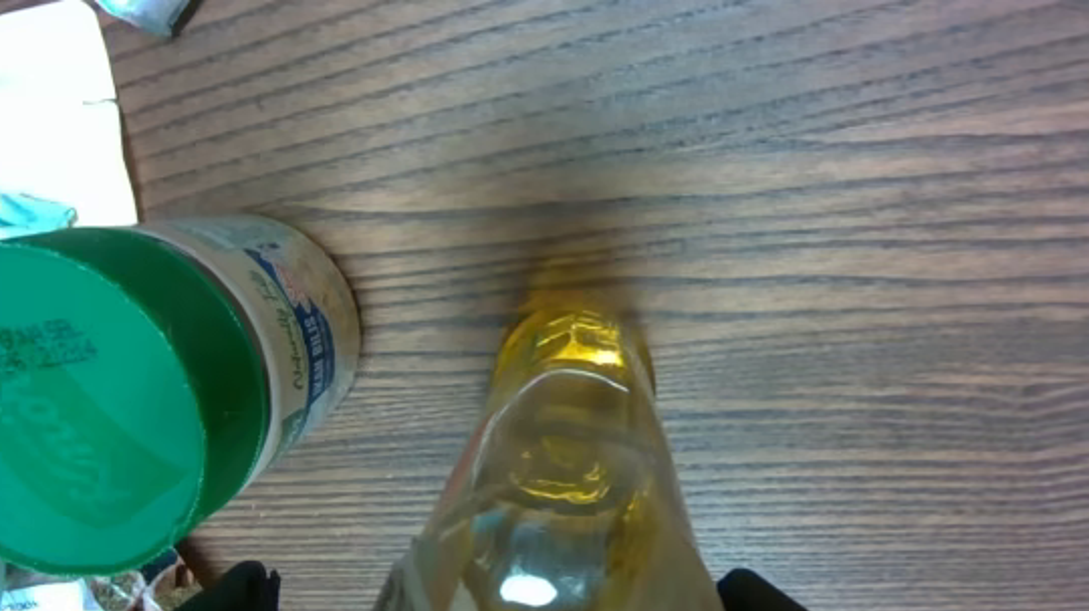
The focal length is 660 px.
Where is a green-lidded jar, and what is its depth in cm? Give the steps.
Location: (85, 382)
Endpoints: (109, 230), (131, 566)
Apparent size = √((131 − 109)² + (566 − 230)²) = 337 px
True size ≈ 6.4 cm
Depth = focal length × true size ÷ apparent size = 660 × 6.4 ÷ 337 = 12.5 cm
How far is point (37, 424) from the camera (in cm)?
12.0
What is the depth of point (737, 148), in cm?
17.0
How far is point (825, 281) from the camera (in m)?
0.18
